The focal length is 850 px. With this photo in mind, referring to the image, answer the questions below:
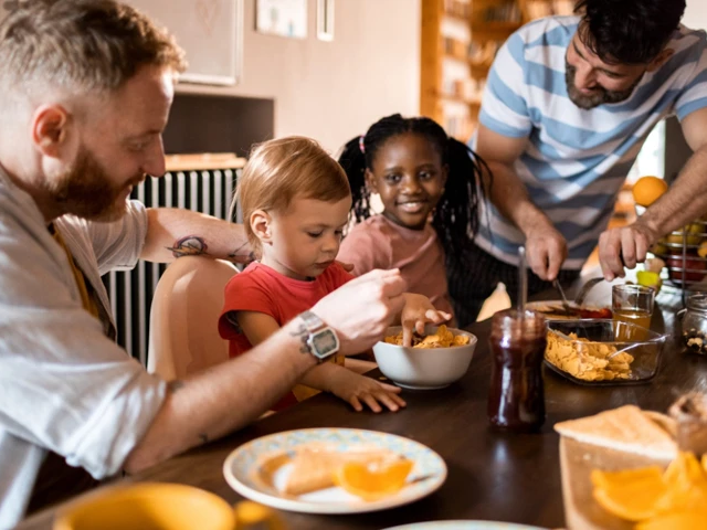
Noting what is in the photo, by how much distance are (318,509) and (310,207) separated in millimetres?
864

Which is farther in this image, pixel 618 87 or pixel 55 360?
pixel 618 87

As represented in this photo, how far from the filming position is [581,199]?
250cm

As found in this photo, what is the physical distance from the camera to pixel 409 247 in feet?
7.40

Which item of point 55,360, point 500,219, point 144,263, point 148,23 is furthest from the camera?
point 144,263

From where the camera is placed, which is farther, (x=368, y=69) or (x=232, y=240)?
(x=368, y=69)

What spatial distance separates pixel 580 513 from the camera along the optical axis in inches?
30.7

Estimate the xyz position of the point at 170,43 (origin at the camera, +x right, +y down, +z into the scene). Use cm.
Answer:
(-25, -30, 117)

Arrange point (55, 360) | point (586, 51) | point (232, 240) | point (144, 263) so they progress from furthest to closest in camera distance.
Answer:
point (144, 263) > point (586, 51) > point (232, 240) > point (55, 360)

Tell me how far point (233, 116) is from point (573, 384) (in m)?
2.95

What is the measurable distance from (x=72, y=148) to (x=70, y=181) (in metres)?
0.05

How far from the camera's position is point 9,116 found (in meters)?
1.08

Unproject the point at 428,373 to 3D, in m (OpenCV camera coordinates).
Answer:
(0.11, 0.16, 1.25)

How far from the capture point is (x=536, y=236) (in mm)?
1950

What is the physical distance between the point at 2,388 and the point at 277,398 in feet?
1.09

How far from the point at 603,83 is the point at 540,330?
1.26 metres

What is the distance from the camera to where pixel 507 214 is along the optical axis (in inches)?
90.1

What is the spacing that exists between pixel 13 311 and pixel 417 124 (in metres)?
1.50

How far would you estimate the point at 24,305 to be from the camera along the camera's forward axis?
96cm

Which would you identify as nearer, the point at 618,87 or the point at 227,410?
the point at 227,410

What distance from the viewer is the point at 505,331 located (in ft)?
3.53

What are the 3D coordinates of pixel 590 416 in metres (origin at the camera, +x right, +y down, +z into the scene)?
(0.31, 0.20, 1.11)

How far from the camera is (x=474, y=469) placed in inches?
38.2
